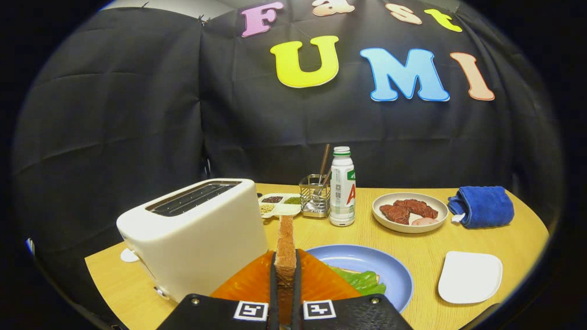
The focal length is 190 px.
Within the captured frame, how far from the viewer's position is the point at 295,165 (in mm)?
811

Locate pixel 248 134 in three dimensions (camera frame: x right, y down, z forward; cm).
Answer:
(-20.7, -16.6, 84.6)

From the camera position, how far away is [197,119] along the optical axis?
0.877 m

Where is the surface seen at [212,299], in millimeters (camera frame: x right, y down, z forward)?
(-37, 70, 56)

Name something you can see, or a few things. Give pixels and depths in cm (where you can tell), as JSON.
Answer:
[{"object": "white bottle", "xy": [342, 187], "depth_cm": 40.2}, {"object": "white toaster", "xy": [196, 233], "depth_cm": 17.1}, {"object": "wooden table", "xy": [422, 251], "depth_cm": 26.9}, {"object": "white tray", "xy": [469, 277]}, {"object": "blue plate", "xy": [376, 263], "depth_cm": 25.1}, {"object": "folded blue cloth", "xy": [481, 206]}]

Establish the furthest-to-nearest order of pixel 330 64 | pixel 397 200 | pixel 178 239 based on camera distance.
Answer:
pixel 330 64
pixel 397 200
pixel 178 239

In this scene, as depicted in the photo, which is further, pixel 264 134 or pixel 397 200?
pixel 264 134

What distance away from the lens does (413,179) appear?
669 mm

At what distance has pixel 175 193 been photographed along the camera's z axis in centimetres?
25.0

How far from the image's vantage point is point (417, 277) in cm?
20.2

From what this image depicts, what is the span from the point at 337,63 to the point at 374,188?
24.96 inches

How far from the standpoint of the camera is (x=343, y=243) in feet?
1.180

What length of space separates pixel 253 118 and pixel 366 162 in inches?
21.49

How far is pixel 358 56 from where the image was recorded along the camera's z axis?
63.7 centimetres

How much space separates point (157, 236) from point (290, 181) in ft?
2.340

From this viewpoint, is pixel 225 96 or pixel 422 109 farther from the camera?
pixel 225 96

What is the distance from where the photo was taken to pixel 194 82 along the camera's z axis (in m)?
0.819

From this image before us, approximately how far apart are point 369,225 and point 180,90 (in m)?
1.046
